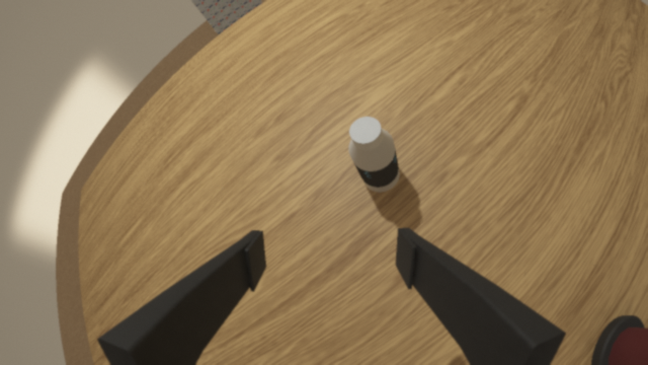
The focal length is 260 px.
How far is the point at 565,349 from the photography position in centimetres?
15.3

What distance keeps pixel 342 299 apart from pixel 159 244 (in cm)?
35.4

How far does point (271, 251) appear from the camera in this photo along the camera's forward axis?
0.33 metres

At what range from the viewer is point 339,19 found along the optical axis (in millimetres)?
493

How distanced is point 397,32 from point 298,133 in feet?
0.89

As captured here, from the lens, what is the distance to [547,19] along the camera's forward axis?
1.039 feet

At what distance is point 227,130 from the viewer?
458 millimetres

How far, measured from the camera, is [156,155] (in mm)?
527

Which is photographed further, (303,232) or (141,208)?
(141,208)

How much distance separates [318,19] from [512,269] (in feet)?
1.96

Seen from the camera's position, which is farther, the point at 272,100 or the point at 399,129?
the point at 272,100

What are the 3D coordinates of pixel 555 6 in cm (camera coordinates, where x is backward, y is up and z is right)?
(-32.1, 39.5, 52.1)

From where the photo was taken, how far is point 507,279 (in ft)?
0.71

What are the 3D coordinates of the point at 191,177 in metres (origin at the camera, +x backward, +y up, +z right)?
(-0.442, 0.008, -0.246)

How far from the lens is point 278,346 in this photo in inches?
10.67

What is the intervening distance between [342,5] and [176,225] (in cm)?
59.3

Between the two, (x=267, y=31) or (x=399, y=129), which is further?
(x=267, y=31)

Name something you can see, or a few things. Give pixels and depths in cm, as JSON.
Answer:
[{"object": "bottle", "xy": [374, 154], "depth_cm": 24.3}]
